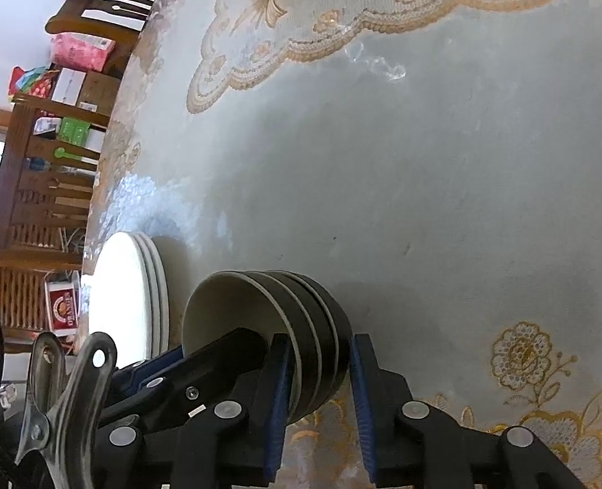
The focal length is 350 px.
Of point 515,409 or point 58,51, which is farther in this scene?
point 58,51

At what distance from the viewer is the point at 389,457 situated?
6.4cm

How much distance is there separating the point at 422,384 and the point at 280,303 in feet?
0.224

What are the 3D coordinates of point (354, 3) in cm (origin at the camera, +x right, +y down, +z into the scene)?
(3.1, -15.2, 17.7)

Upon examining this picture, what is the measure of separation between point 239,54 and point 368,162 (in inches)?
6.46

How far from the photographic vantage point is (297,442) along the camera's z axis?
158 millimetres

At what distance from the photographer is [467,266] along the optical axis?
12.2cm

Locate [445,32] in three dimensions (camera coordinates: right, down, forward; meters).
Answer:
(0.070, -0.107, 0.138)

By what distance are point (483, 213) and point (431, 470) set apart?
0.098 meters

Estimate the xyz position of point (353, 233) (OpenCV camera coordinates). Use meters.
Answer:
(0.024, -0.005, 0.156)

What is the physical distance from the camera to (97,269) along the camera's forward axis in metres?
0.293

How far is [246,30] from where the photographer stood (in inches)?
9.66

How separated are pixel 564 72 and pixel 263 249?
17.5 centimetres

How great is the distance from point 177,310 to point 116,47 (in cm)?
177.6

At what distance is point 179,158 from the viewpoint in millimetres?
269

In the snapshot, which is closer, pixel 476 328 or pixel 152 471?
pixel 152 471

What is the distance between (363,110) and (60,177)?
77.8 centimetres

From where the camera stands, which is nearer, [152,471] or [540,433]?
[152,471]

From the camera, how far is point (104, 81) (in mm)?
1501

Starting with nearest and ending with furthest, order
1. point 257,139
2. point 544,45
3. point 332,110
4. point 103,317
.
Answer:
point 544,45 → point 332,110 → point 257,139 → point 103,317

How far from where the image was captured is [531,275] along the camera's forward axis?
0.345 ft

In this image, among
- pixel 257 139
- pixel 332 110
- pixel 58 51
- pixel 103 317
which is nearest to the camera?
pixel 332 110

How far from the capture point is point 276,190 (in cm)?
19.1
